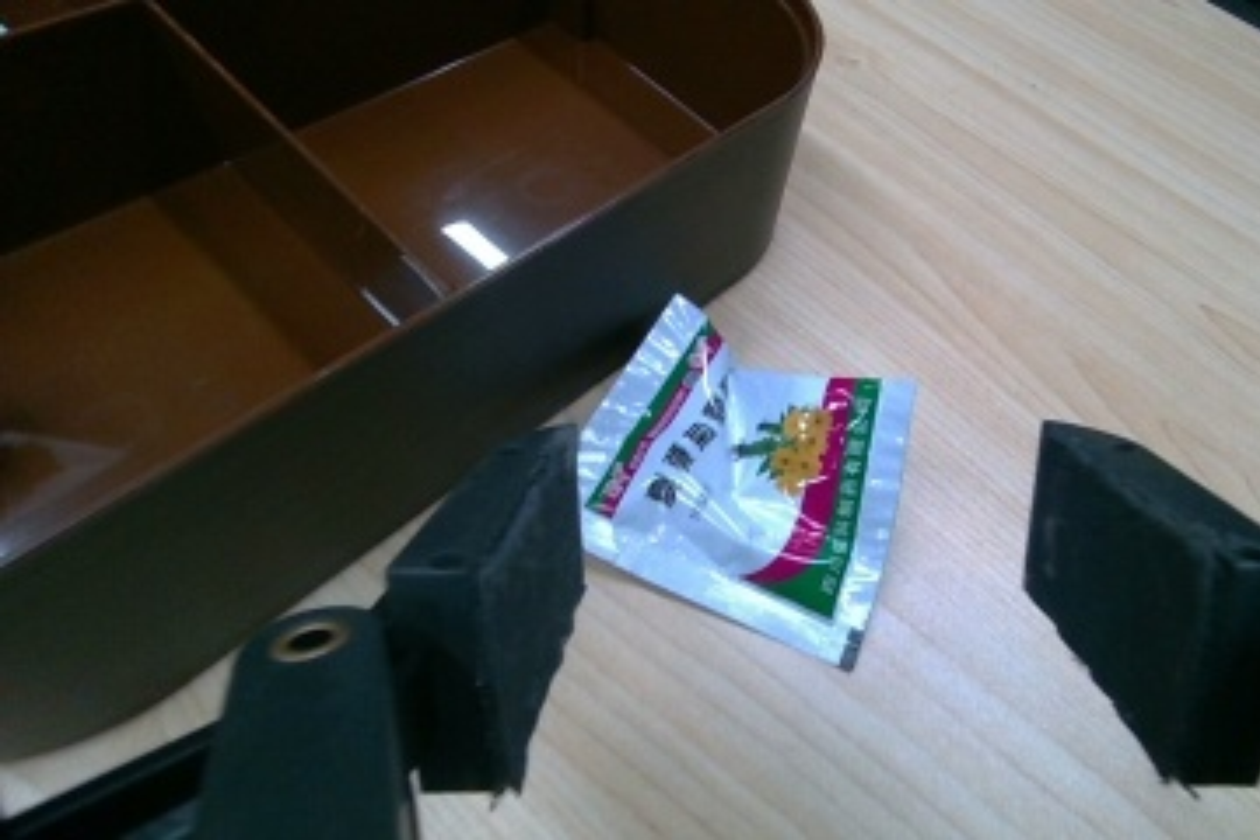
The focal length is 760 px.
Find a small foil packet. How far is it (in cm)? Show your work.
Location: (740, 463)
Endpoints: (594, 420), (889, 529)
Size in the image = √((889 − 594)² + (529 − 420)²) = 314 px
Actual size ≈ 7.7 cm
Distance from the camera = focal length × actual size / size in the image = 760 × 7.7 / 314 = 18.6 cm
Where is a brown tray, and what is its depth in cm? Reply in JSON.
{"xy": [271, 330], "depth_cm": 19.3}
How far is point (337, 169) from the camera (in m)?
0.22
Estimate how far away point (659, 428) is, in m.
0.19
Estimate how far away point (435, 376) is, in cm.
14.6
